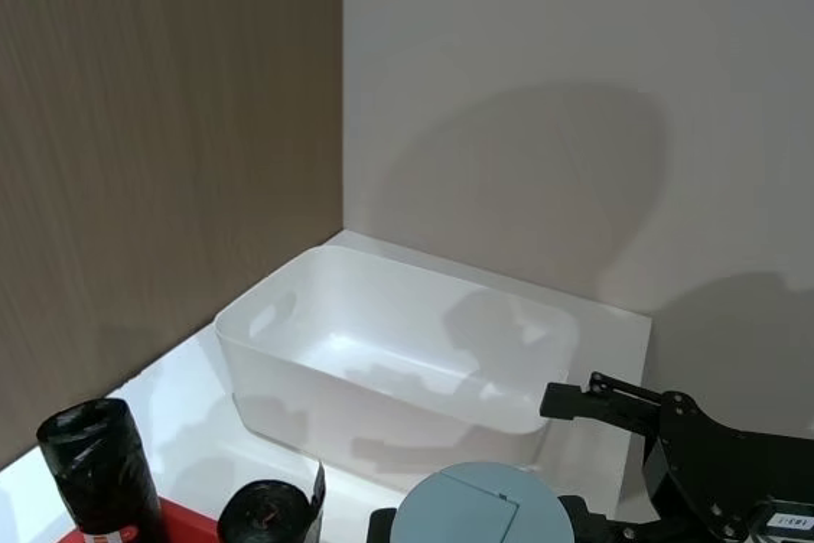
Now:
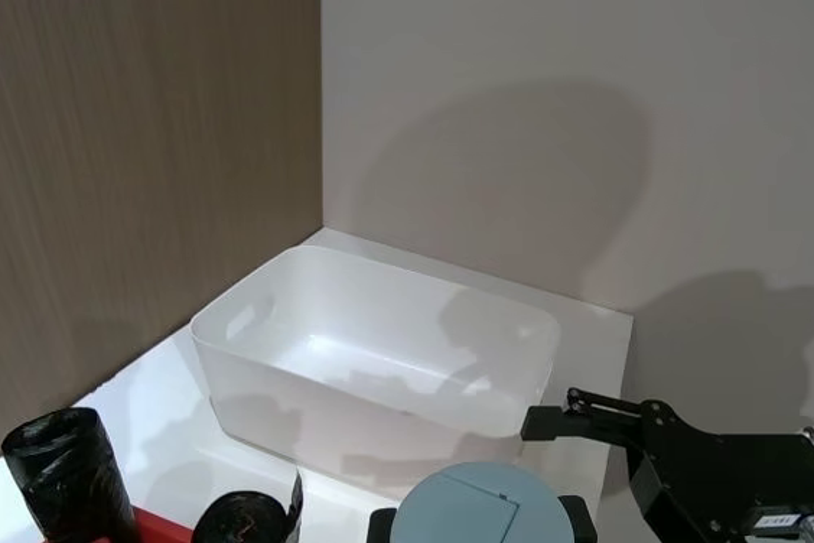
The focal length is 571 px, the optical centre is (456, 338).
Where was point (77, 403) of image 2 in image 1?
[107, 395]
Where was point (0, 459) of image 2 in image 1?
[36, 448]
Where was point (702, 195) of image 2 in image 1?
[721, 196]
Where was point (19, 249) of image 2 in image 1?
[52, 247]
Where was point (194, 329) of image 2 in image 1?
[218, 327]
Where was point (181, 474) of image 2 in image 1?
[204, 468]
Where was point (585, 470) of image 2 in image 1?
[604, 468]
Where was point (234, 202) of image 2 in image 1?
[257, 204]
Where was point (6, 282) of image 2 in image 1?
[39, 279]
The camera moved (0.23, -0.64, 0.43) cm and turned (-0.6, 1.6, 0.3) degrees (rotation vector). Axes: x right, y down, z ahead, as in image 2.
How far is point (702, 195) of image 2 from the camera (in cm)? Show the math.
Same point in image 1: (721, 196)
Lens distortion: small
With the camera's turn undone = (721, 196) rotated by (0.6, -1.6, -0.3) degrees = (702, 190)
Disparity in y = 190 - 195 = -5 px, too small to triangulate
Estimated depth ≈ 67.1 cm
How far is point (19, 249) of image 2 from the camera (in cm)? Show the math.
Same point in image 1: (52, 247)
Lens distortion: small
With the camera's turn undone = (52, 247) rotated by (0.6, -1.6, -0.3) degrees = (26, 241)
Disparity in y = 241 - 249 = -8 px, too small to triangulate
Estimated depth ≈ 44.9 cm
